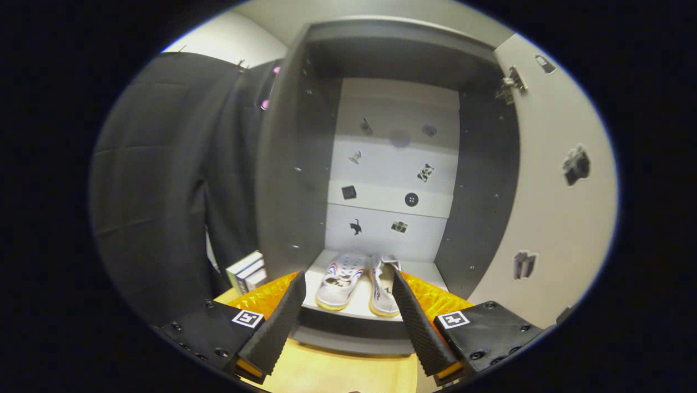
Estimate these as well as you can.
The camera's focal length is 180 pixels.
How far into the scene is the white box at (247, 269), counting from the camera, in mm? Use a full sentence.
The white box at (247, 269) is at a depth of 437 millimeters.
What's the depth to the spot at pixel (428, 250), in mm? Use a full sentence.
The spot at pixel (428, 250) has a depth from the camera of 470 millimeters.
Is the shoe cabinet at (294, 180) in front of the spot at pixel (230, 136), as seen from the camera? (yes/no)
yes
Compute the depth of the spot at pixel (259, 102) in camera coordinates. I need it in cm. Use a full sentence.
Measured from the camera, the spot at pixel (259, 102) is 56.5 centimeters away.
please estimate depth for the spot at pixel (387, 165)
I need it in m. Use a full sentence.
From the viewpoint of this photo, the spot at pixel (387, 165) is 0.466 meters away.
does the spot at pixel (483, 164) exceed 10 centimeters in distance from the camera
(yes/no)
yes
